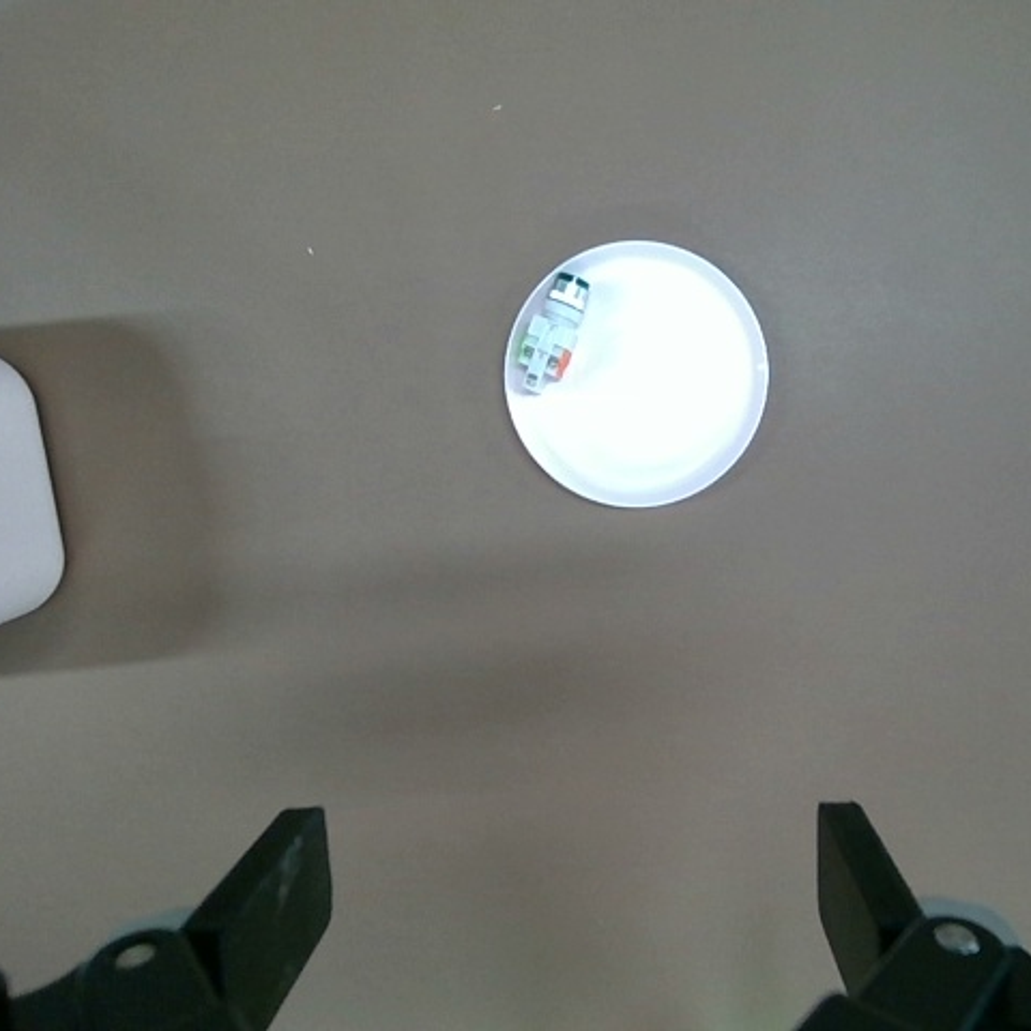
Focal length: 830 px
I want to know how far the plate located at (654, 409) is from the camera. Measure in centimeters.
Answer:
approx. 59.8 centimeters
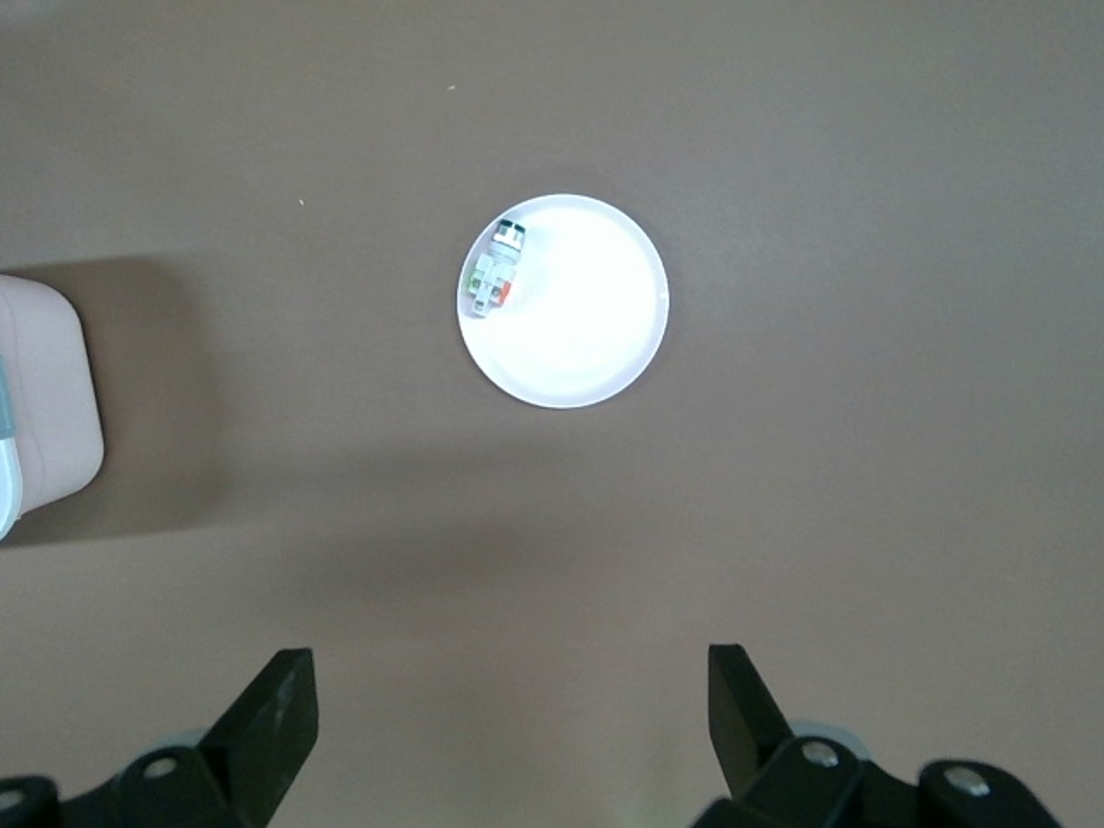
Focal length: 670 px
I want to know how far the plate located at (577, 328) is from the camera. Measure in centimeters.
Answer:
approx. 59.8 centimeters
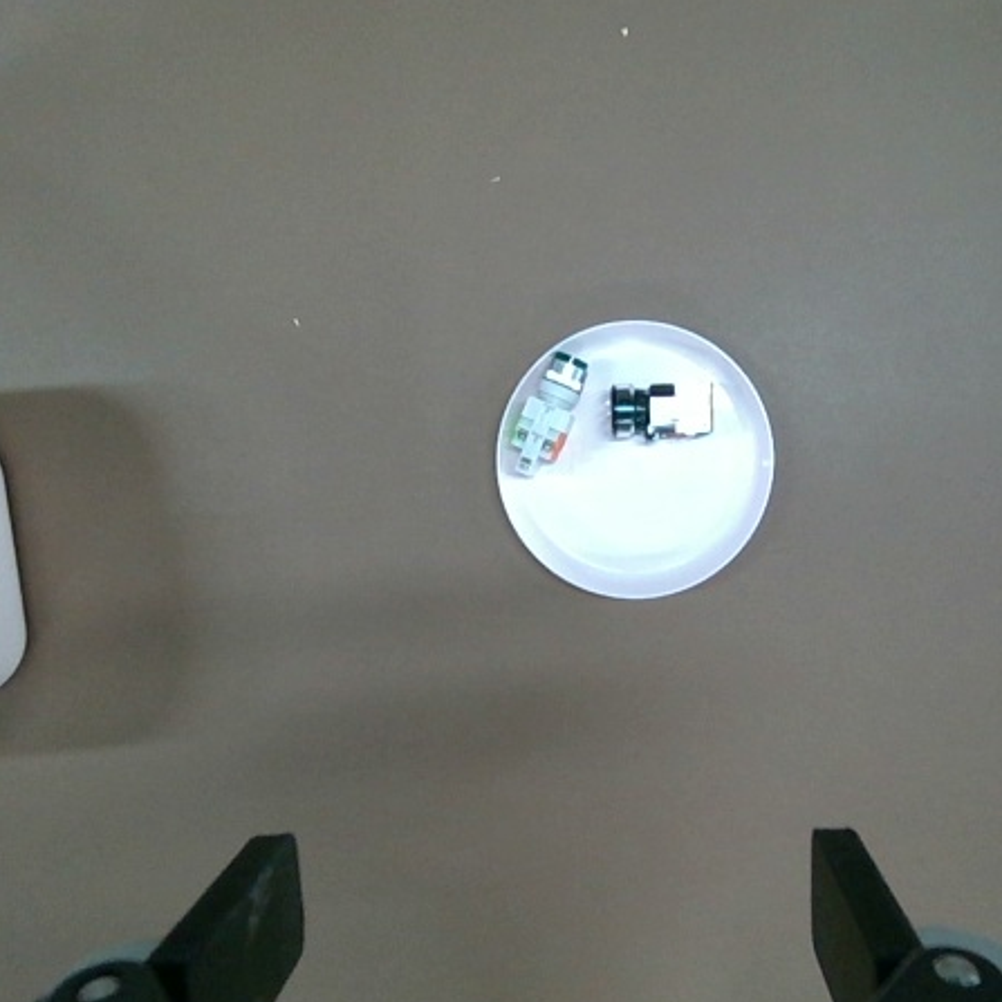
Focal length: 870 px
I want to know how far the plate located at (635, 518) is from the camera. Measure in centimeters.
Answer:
approx. 59.5 centimeters
